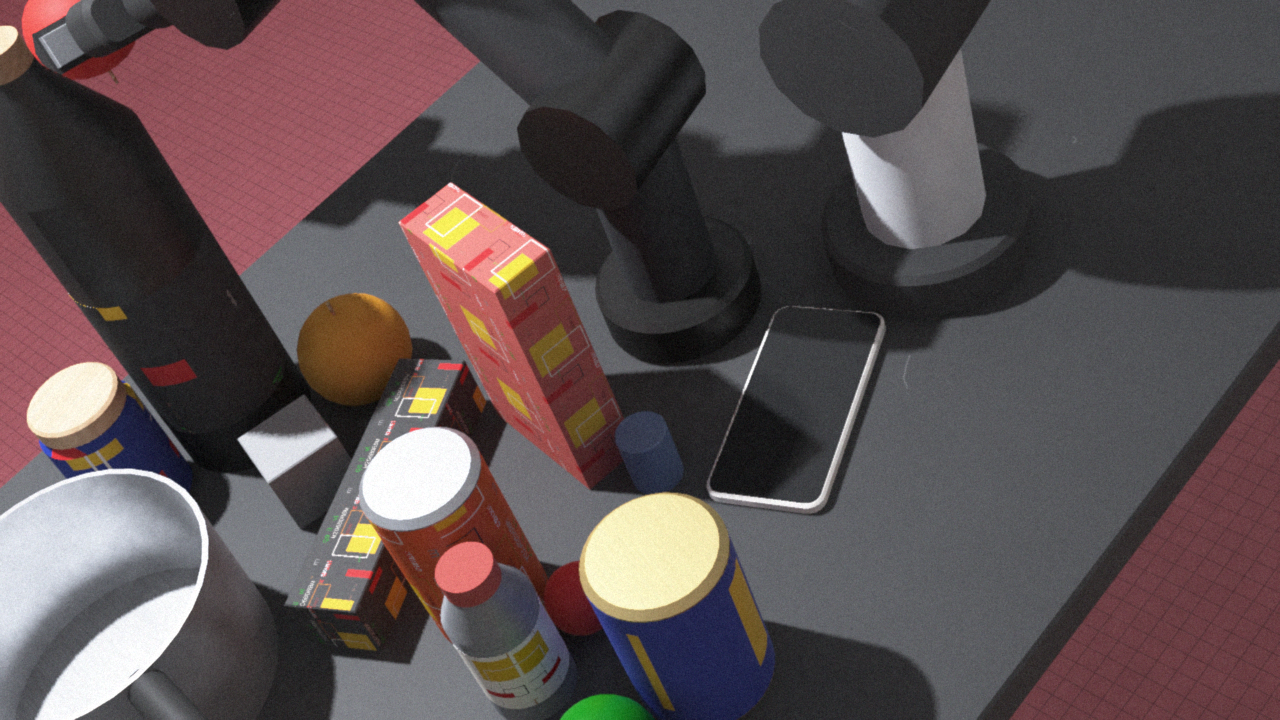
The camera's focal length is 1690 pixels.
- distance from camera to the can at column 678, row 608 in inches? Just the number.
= 30.7
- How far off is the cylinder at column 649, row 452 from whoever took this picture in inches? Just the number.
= 37.0
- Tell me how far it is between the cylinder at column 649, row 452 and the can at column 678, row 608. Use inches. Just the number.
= 6.8
